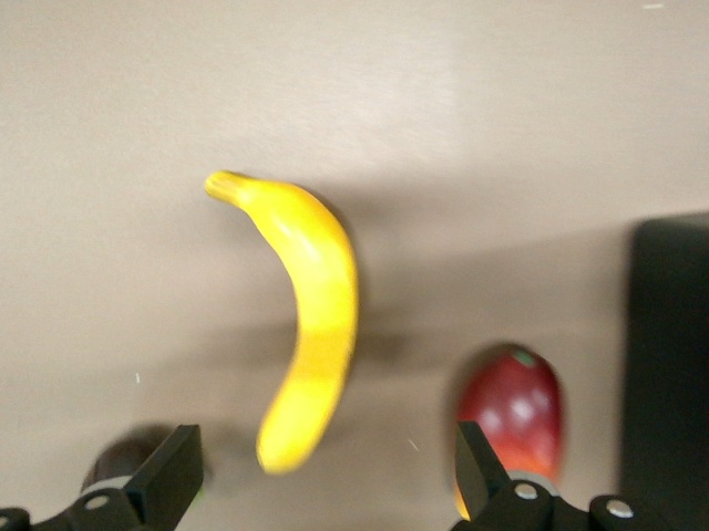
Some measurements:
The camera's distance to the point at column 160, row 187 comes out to 253 mm.
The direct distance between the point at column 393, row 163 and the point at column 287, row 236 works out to 76 mm.
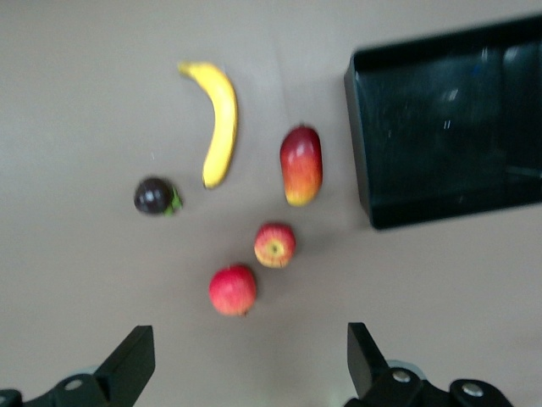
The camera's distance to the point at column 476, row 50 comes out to 485 mm.
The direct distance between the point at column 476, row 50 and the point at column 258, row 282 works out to 504 mm.
